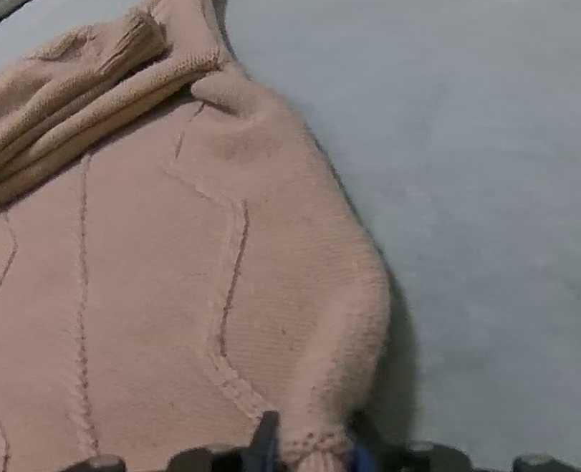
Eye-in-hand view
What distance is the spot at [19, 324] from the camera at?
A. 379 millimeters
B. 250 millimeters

B

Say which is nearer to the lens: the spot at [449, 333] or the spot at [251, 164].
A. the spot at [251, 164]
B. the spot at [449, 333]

B

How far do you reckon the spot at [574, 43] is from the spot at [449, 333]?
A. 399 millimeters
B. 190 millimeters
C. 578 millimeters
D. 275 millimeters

B

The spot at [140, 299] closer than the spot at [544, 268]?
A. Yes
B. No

B

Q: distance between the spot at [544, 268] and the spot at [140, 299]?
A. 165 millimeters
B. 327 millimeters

A

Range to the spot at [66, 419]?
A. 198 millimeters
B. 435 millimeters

A

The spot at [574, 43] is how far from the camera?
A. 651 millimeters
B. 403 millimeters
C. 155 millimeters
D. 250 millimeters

D

